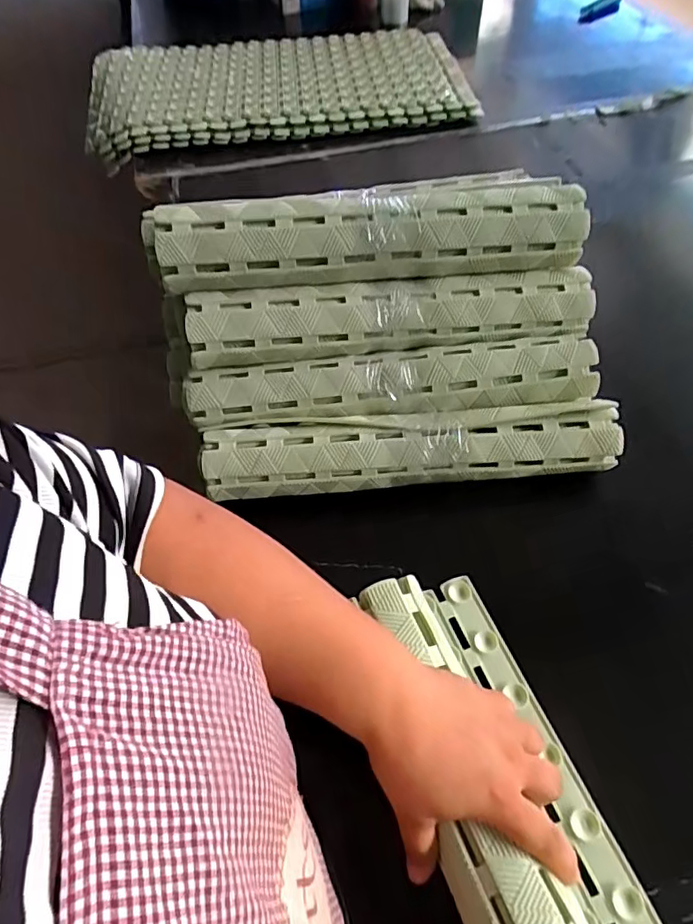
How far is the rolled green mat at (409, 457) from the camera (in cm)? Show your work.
Edges: (200, 468), (623, 433)
Real size ≈ 41.3 cm
Size in pixels = √((623 − 200)² + (468 − 433)²) = 424 px
Focal length ≈ 560 px
Distance from the camera = focal length × real size ÷ size in pixels = 560 × 41.3 ÷ 424 = 54.5 cm
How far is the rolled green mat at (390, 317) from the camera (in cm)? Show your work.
Edges: (184, 332), (596, 304)
Real size ≈ 40.2 cm
Size in pixels = √((596 − 184)² + (332 − 304)²) = 413 px
Distance from the camera = focal length × real size ÷ size in pixels = 560 × 40.2 ÷ 413 = 54.5 cm
